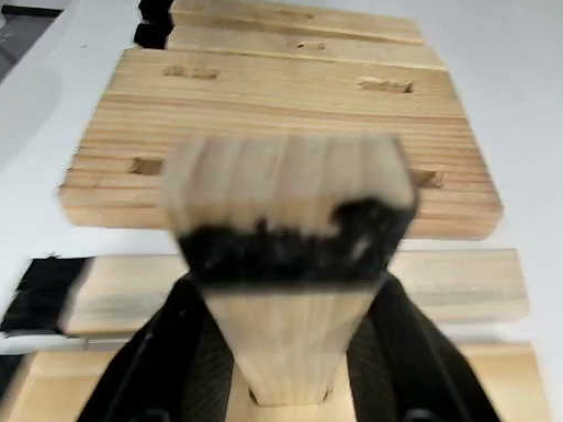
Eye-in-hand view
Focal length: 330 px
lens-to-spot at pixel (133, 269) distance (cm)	15.0
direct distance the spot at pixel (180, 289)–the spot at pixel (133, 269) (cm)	9.1
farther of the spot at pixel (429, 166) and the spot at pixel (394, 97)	spot at pixel (394, 97)
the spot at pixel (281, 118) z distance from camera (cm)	19.5
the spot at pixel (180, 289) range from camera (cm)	7.1
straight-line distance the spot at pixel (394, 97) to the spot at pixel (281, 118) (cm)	7.2
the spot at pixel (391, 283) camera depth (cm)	6.9
